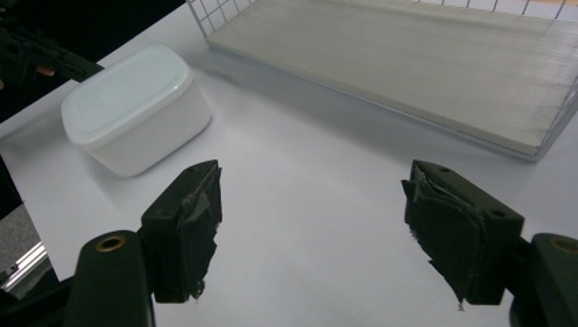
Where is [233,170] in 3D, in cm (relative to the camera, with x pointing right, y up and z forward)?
(-5.0, -0.6, 27.7)

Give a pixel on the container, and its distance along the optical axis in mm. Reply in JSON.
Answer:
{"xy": [130, 102], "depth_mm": 271}

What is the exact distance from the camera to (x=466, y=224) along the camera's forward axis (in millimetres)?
73

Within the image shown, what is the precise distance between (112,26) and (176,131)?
1.766 ft

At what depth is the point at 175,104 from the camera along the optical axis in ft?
0.91

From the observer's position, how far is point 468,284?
0.07 m

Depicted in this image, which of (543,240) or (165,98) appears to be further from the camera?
(165,98)

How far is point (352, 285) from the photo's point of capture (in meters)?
0.20

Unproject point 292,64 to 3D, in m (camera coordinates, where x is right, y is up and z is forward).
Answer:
(0.005, 0.111, 0.331)

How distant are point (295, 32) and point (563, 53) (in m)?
0.26

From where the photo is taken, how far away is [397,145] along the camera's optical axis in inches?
9.84

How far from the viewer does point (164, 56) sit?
300 millimetres

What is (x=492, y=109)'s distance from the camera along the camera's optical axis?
23.2cm

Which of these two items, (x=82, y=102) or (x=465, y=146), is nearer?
(x=465, y=146)

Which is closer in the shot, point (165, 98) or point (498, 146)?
point (498, 146)

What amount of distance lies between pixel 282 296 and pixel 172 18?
49.6 cm

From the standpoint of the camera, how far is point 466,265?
7.4cm

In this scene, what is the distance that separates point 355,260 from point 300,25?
0.30 metres
